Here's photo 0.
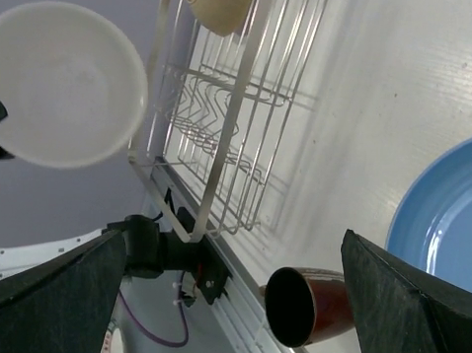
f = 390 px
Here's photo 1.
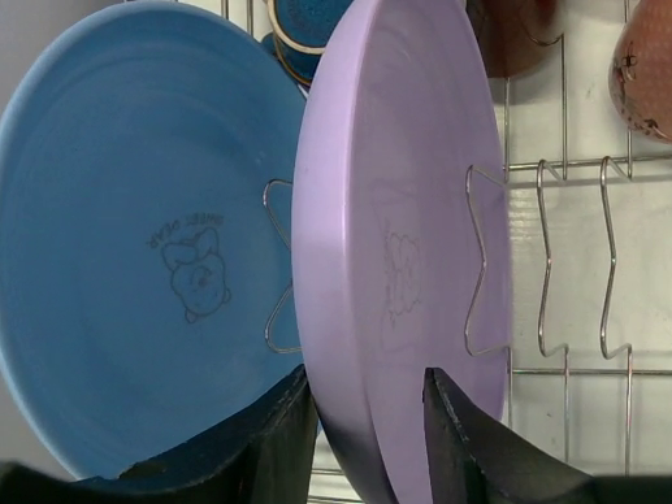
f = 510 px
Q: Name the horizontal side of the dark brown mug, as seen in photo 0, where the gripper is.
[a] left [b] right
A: a
